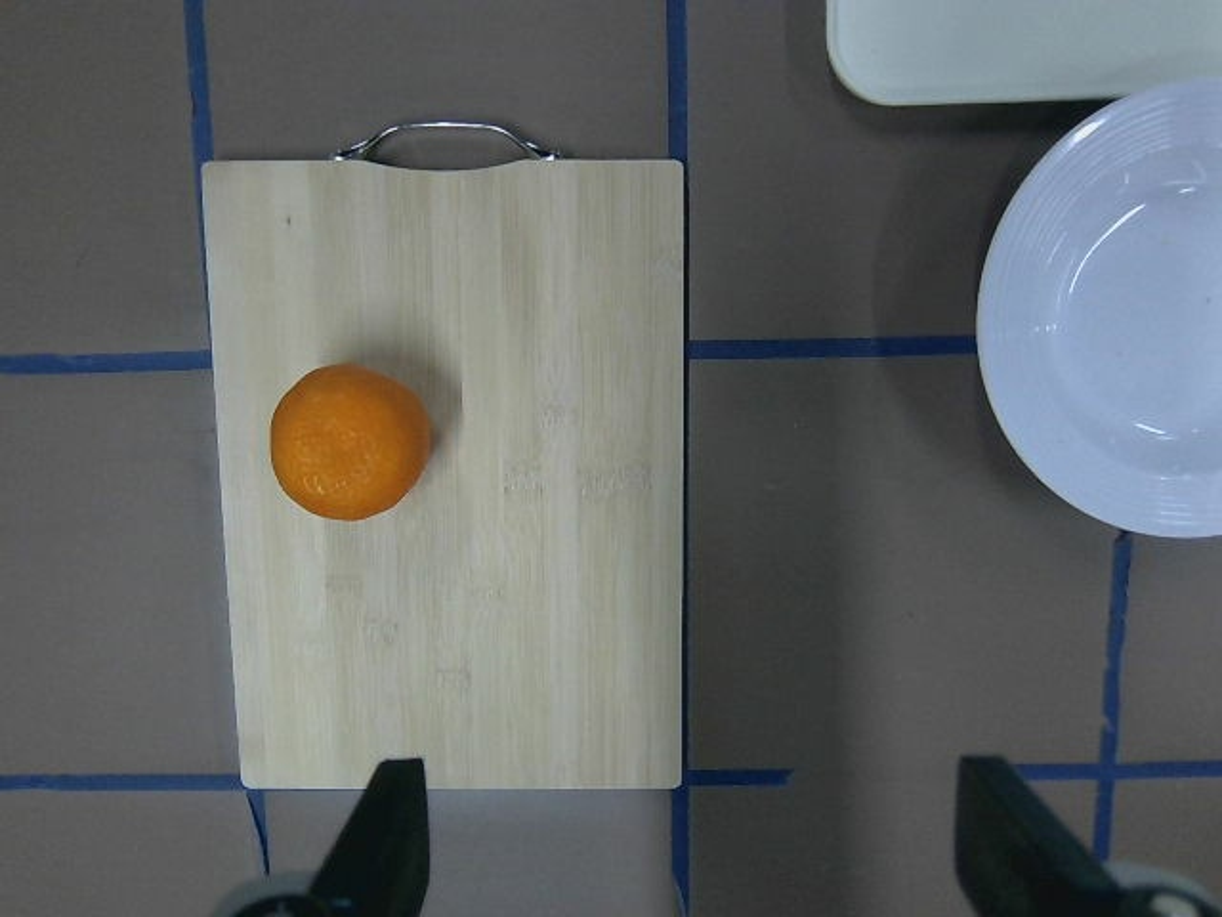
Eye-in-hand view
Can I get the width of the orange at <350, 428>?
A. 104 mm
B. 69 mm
B

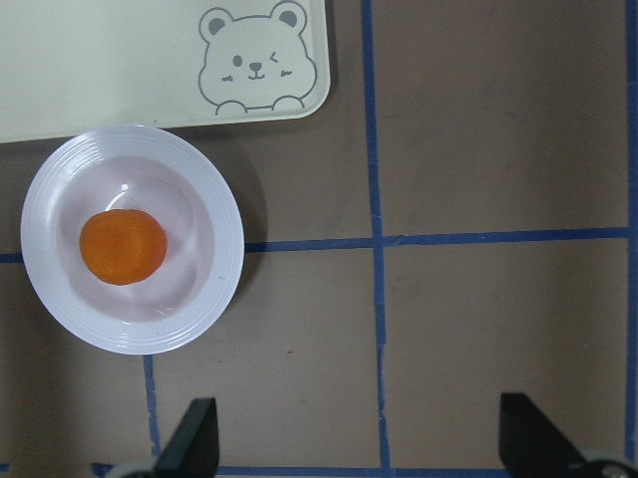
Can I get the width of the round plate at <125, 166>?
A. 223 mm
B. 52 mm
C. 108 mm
A

